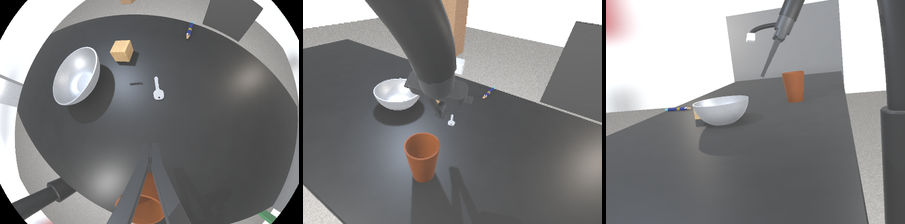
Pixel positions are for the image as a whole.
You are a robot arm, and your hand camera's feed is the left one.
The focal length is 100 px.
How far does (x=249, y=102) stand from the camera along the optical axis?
0.187 meters

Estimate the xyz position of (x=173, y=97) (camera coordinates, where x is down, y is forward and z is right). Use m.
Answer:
(-0.029, 0.207, 0.049)

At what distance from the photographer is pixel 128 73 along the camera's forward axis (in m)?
0.223

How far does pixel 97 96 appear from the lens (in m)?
0.222

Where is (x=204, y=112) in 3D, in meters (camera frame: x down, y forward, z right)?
(0.001, 0.197, 0.115)

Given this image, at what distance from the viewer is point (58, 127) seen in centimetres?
22.3

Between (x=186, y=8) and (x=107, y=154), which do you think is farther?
(x=186, y=8)

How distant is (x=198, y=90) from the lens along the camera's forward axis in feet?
0.671

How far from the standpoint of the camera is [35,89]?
268mm

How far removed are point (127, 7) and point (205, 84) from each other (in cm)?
243.6

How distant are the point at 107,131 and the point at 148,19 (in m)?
0.374

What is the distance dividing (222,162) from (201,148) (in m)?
0.073

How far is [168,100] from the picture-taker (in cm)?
20.7

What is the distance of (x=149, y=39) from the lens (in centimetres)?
23.5

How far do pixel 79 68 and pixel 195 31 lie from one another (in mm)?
364

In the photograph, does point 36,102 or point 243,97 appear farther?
point 36,102

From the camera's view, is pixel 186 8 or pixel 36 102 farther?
pixel 186 8
